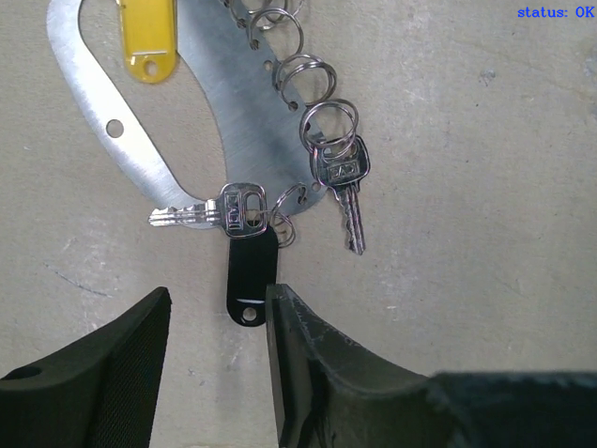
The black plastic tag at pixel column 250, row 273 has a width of 0.021 meters.
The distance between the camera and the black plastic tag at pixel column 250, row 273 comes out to 0.185 meters.
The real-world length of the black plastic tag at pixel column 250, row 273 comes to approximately 0.042 meters.
